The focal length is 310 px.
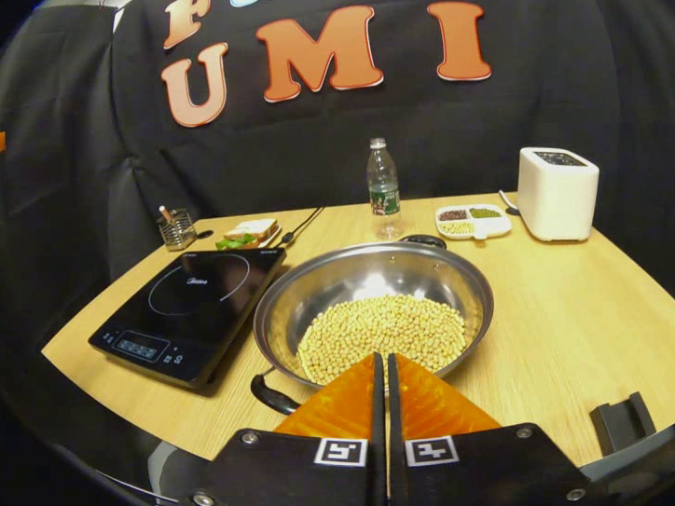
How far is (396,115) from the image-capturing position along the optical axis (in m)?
0.713

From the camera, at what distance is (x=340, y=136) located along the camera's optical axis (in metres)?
0.779

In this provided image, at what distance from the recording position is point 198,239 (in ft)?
2.517

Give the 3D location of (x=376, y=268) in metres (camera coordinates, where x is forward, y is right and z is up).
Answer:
(0.421, 0.054, -0.026)

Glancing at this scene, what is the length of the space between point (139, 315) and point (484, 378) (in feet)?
1.621

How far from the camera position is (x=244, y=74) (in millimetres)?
715

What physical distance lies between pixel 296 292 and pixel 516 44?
874 mm

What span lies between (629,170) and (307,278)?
962 millimetres

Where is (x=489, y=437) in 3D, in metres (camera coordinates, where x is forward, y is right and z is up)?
(0.064, 0.042, -0.065)

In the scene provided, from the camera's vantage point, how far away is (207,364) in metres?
0.302

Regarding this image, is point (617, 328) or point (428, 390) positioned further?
point (617, 328)

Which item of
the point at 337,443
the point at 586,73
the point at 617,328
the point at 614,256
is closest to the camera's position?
the point at 337,443

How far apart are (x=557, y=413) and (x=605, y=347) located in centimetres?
11.8

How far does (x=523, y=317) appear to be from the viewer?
0.316 m

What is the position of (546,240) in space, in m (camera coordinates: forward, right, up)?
(0.439, 0.370, 0.017)

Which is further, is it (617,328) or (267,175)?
(267,175)

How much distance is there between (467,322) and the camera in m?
0.312

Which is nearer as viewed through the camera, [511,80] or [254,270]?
[254,270]

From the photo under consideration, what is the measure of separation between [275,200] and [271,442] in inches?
36.07

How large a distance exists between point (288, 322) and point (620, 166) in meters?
1.019

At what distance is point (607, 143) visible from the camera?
1.846ft

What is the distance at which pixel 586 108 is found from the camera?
0.532 metres

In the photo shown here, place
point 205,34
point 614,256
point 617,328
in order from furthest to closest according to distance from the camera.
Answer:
1. point 205,34
2. point 614,256
3. point 617,328
